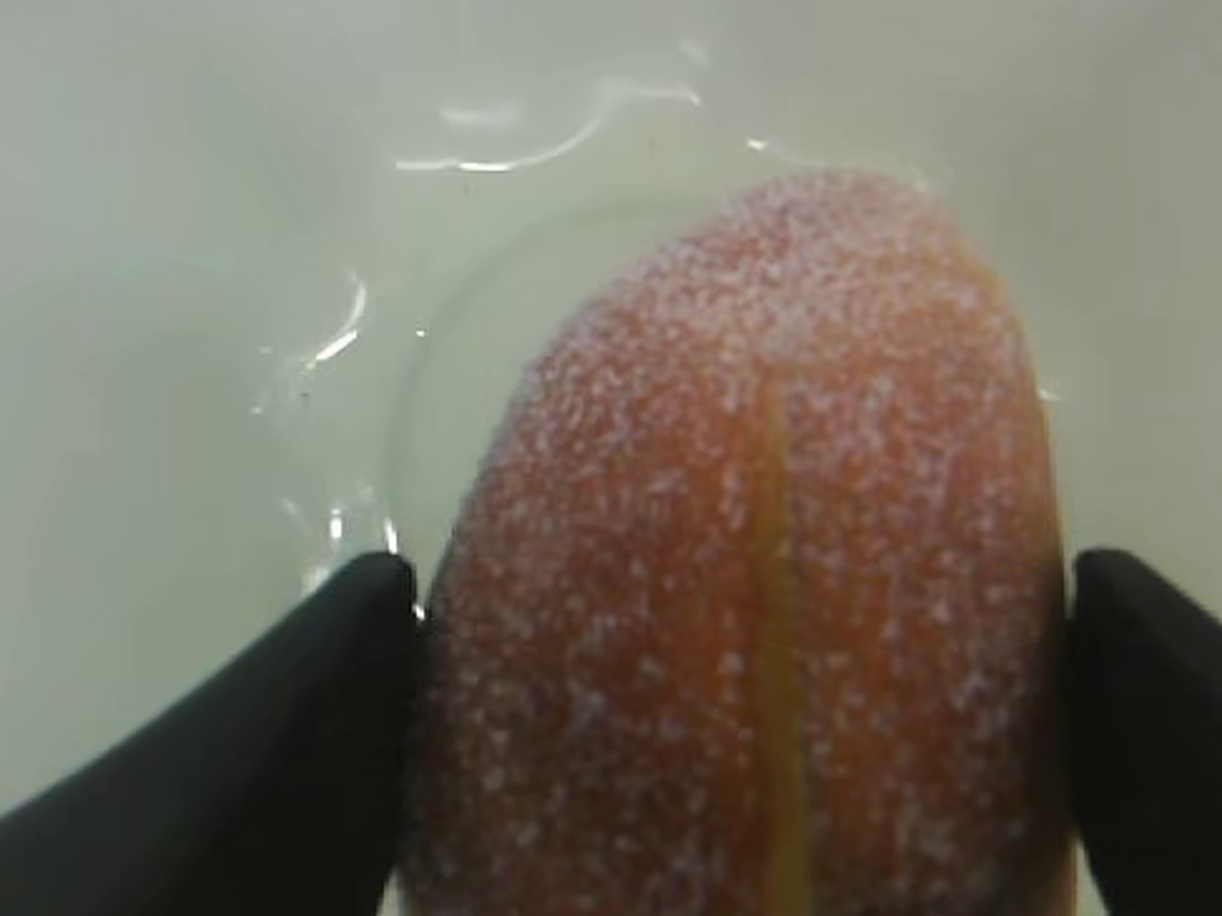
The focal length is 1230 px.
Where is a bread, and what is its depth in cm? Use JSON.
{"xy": [736, 713], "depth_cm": 8.9}
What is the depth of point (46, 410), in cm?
17.4
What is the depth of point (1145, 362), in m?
0.18
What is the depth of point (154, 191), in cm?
18.5
